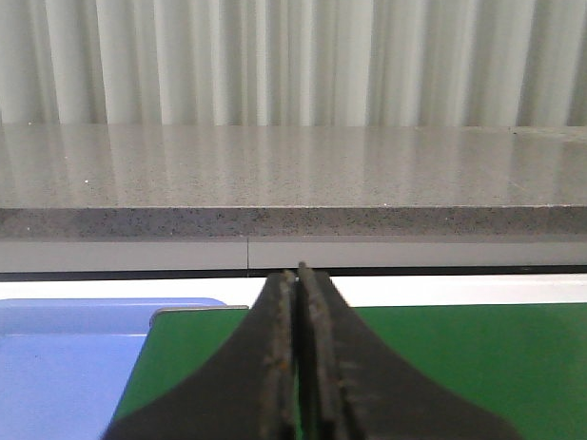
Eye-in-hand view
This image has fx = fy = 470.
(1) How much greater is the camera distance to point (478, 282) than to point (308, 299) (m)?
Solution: 0.460
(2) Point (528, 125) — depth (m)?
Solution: 1.103
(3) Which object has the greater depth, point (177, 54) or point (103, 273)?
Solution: point (177, 54)
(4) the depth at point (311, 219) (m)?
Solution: 0.572
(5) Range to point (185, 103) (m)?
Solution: 1.093
